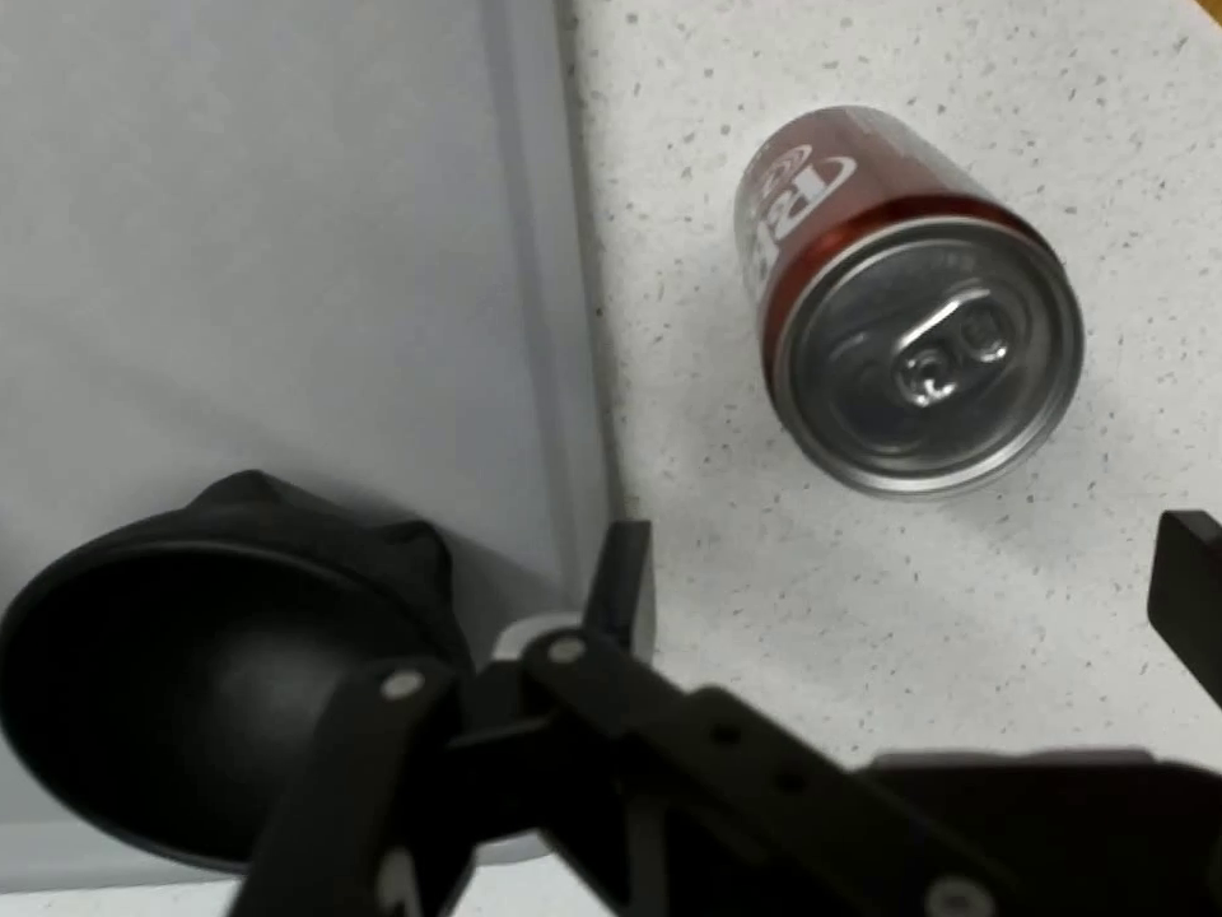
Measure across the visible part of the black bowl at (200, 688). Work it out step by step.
Real size ≈ 11.5 cm
Edge pixels: (54, 797), (369, 521)
Apparent size = √((369 − 54)² + (797 − 521)²) = 419 px
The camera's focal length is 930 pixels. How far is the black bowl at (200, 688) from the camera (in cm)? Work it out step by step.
Distance from the camera = focal length × real size ÷ apparent size = 930 × 11.5 ÷ 419 = 25.5 cm
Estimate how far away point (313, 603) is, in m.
0.280
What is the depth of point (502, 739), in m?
0.106
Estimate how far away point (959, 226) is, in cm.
15.5
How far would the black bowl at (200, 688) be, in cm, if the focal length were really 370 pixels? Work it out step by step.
Distance from the camera = focal length × real size ÷ apparent size = 370 × 11.5 ÷ 419 = 10.2 cm
